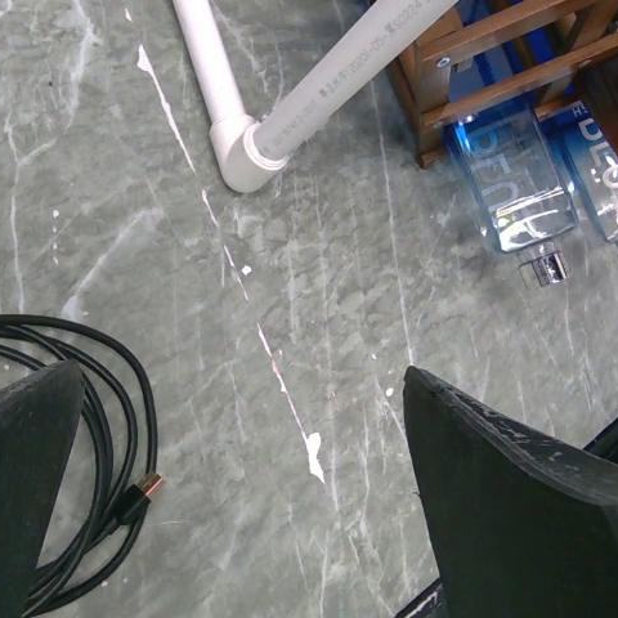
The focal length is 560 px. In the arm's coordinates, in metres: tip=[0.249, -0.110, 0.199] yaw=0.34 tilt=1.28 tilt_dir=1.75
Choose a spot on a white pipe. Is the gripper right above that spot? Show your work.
White pipe: at (319, 89)
Spot straight below the gripper: (99, 444)
Error right in the image ≈ 0.073 m
Error up in the image ≈ 0.179 m
Image right, in the arm's axes = (cos(yaw), sin(yaw)) = (cos(0.34), sin(0.34)) = (0.943, 0.333)
Image up, in the arm's axes = (-sin(yaw), cos(yaw)) = (-0.333, 0.943)
Move = error right × image right + error up × image up = 0.073 × (0.943, 0.333) + 0.179 × (-0.333, 0.943) = (0.009, 0.193) m
Target = tip + move = (0.249, -0.110) + (0.009, 0.193) = (0.258, 0.083) m
Length of the move = √(0.009² + 0.193²) = 0.193 m
Lined up (within 0.02 m)? 0.193 ≥ 0.02, so no
